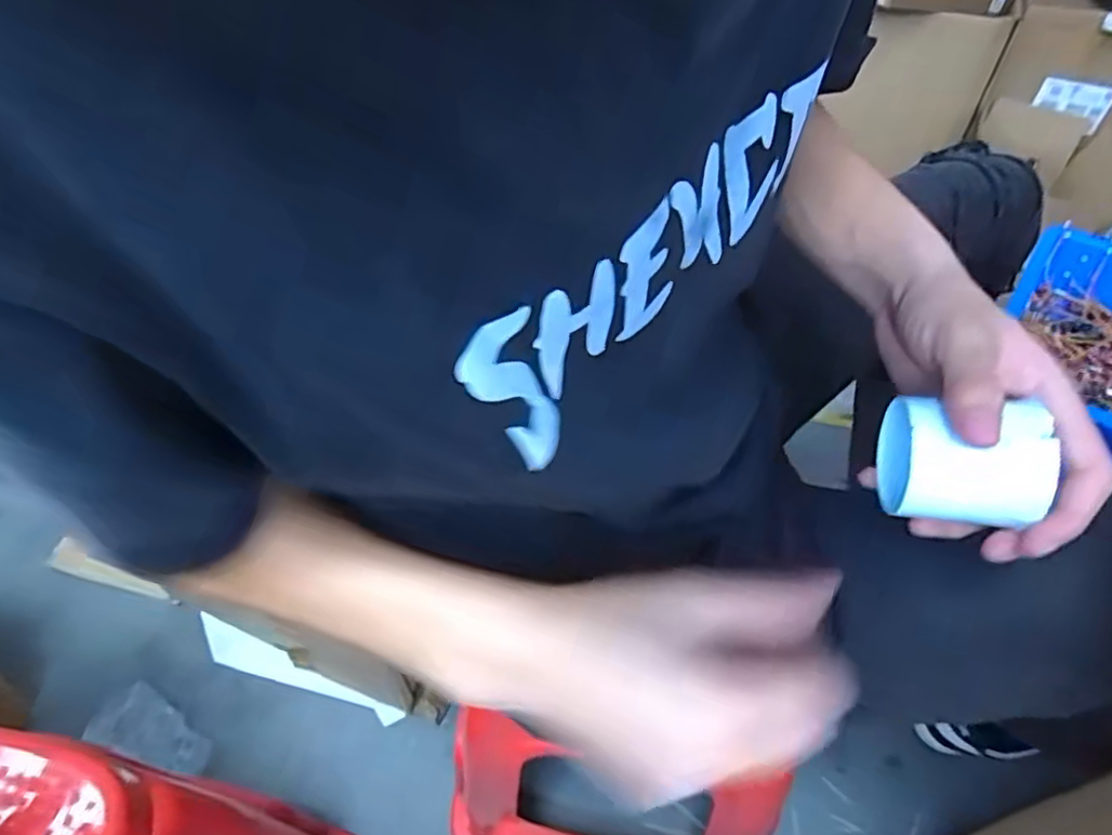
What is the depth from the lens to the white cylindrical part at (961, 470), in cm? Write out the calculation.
Opposite edges: (875, 462), (1061, 462)
Real size across the view ≈ 7.9 cm
Apparent size = 1061 − 875 = 186 px
Focal length ≈ 680 px
Depth = focal length × real size / apparent size = 680 × 7.9 / 186 = 28.9 cm
